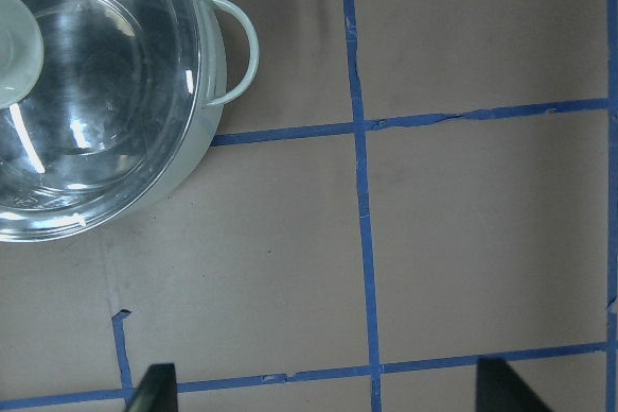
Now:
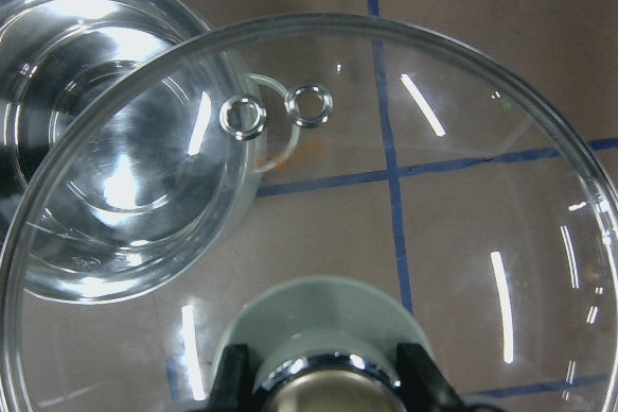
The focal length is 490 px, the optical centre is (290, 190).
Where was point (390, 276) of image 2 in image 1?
[352, 235]
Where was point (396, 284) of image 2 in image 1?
[359, 242]
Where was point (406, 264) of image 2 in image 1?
[369, 223]
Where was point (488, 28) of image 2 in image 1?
out of view
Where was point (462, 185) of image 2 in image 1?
[430, 141]
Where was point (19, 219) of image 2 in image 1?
moved
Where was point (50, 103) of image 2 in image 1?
out of view
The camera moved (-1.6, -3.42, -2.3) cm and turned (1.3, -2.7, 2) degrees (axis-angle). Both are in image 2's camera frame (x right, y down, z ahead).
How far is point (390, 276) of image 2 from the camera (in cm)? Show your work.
Match in image 1: (352, 235)
Lens distortion: small
With the camera's turn undone = (352, 235) rotated by (-1.3, 2.7, -2) degrees = (378, 244)
Disparity in y = 244 - 276 = -32 px
Pixels from centre = 244 - 190 = 54 px
Depth = (focal length · move down - pixels from centre · move ahead) / disparity = (490 · (-3.42) - 54 · (-2.3)) / (-32) = (-1675.8 - (-124.2)) / (-32) = -1551.6 / (-32) = 48.5 cm
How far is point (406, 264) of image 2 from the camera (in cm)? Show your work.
Match in image 1: (369, 223)
Lens distortion: small
With the camera's turn undone = (369, 223) rotated by (-1.3, 2.7, -2) degrees = (394, 231)
Disparity in y = 231 - 264 = -33 px
Pixels from centre = 231 - 190 = 41 px
Depth = (focal length · move down - pixels from centre · move ahead) / disparity = (490 · (-3.42) - 41 · (-2.3)) / (-33) = (-1675.8 - (-94.3)) / (-33) = -1581.5 / (-33) = 47.9 cm
